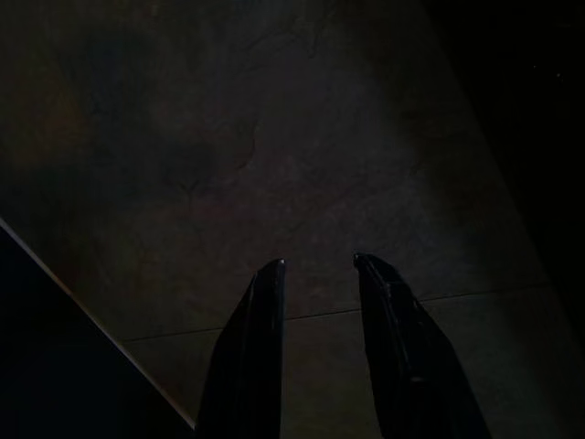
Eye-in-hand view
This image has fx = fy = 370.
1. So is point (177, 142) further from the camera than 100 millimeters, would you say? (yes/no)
yes
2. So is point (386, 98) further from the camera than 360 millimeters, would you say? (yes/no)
no
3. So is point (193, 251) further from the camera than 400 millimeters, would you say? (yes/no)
no
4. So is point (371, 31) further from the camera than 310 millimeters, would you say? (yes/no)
no
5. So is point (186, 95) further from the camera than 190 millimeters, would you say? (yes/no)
yes
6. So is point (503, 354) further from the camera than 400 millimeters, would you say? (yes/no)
no
